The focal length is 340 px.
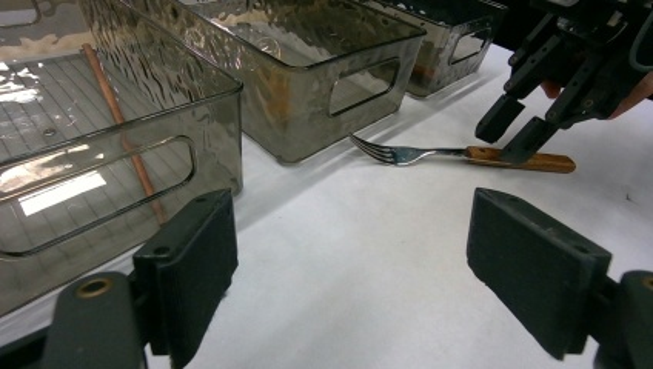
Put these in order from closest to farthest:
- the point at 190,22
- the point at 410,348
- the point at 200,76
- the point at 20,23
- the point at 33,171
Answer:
the point at 33,171 → the point at 410,348 → the point at 200,76 → the point at 190,22 → the point at 20,23

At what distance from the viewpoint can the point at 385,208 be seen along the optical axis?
9.02 inches

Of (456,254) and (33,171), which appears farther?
(456,254)

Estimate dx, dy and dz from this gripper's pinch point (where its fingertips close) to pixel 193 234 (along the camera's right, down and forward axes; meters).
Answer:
(-0.038, 0.003, -0.042)

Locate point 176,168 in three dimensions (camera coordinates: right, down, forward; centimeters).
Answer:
(-7.7, -0.8, 17.1)

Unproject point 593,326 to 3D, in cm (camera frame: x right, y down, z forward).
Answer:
(5.3, 2.8, 6.6)

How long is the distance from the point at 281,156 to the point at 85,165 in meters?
0.13

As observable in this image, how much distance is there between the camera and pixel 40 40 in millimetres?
303

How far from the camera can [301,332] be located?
0.527 feet

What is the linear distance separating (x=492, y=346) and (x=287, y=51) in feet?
1.17

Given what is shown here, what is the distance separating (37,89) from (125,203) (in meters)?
0.20

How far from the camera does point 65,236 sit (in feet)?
0.47

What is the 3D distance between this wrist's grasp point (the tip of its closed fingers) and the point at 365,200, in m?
0.12

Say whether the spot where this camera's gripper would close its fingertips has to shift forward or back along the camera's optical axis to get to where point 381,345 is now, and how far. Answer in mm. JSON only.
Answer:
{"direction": "forward", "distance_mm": 48}

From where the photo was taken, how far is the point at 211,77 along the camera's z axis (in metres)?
0.19

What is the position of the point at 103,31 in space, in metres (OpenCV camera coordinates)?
(-0.196, -0.135, 0.291)

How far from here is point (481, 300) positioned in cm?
18.6

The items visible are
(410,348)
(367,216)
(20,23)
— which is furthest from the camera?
(20,23)

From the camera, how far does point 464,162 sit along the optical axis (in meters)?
0.28

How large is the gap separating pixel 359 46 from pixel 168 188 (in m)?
0.24

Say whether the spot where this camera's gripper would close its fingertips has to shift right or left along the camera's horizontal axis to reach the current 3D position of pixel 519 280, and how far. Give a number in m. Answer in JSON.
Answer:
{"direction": "right", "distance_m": 0.037}

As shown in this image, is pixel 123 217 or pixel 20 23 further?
pixel 20 23

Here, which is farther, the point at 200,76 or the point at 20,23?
the point at 20,23

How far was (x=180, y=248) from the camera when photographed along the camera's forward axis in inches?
2.62

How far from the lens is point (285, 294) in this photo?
0.17 m

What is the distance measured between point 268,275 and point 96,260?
0.279 ft

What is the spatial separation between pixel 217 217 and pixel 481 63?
0.44 m
